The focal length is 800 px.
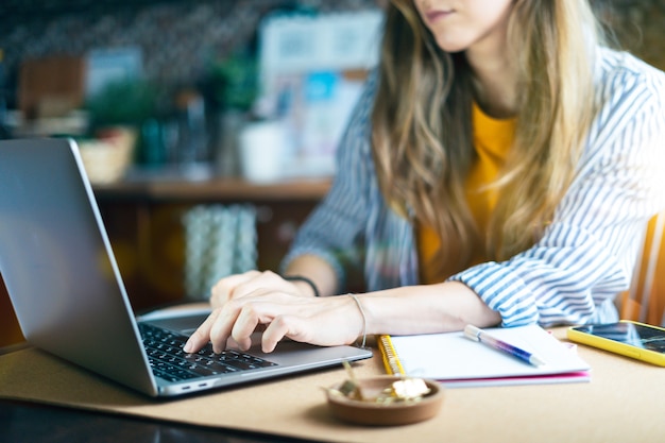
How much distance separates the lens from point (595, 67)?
1.28 meters

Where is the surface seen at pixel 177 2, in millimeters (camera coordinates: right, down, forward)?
(-600, -850, 3100)

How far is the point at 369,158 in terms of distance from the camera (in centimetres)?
155

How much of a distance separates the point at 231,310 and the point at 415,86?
756mm

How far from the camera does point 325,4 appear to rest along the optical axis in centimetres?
289

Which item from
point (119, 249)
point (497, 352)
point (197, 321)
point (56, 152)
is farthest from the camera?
point (119, 249)

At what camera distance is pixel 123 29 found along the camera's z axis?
3.18m

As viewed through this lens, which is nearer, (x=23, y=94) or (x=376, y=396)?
(x=376, y=396)

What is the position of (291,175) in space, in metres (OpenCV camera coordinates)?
(-0.14, -0.16, 2.76)

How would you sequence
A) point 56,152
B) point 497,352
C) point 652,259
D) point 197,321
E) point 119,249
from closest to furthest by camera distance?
1. point 56,152
2. point 497,352
3. point 197,321
4. point 652,259
5. point 119,249

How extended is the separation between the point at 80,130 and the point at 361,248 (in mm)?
1762

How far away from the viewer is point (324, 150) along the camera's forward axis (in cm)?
285

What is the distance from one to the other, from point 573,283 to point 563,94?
1.12 ft

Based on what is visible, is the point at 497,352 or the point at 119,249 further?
the point at 119,249

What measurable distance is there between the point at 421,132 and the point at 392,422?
0.89 m

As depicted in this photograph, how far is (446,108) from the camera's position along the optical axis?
152 cm

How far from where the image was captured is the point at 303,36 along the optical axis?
9.52ft

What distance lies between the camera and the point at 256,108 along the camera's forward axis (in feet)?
9.59

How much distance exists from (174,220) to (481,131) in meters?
1.52

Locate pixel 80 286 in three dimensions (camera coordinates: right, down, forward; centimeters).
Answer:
(-24, 6, 75)

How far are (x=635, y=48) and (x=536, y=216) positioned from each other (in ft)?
2.77

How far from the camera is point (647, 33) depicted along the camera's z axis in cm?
226

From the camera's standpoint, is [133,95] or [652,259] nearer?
[652,259]
